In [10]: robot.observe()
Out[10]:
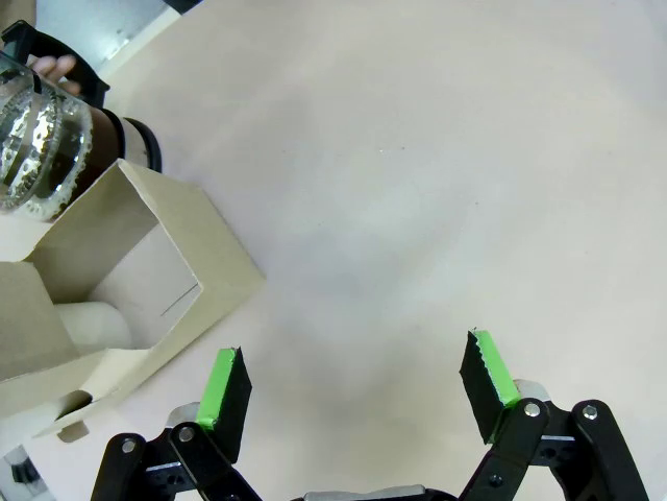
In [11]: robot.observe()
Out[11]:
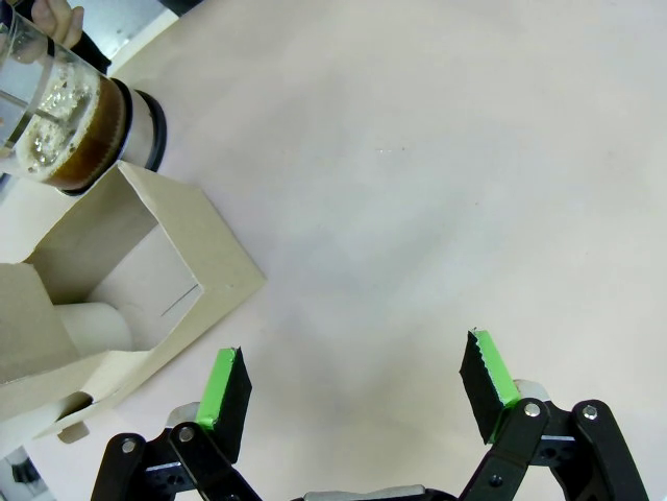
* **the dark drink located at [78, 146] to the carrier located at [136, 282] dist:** 11.4 centimeters
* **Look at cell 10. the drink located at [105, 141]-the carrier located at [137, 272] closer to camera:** the drink
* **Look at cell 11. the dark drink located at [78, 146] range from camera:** 19.4 centimeters
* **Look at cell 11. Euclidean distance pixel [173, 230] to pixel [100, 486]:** 12.5 centimeters
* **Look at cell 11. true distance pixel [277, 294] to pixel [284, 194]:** 6.6 centimeters
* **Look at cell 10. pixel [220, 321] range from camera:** 25.3 centimeters
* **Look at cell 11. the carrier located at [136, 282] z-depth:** 26.5 centimeters
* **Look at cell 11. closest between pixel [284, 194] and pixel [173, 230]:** pixel [173, 230]
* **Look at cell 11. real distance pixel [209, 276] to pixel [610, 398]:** 27.9 centimeters
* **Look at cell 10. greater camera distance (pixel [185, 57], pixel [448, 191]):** pixel [185, 57]
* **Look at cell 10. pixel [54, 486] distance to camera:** 27.4 centimeters
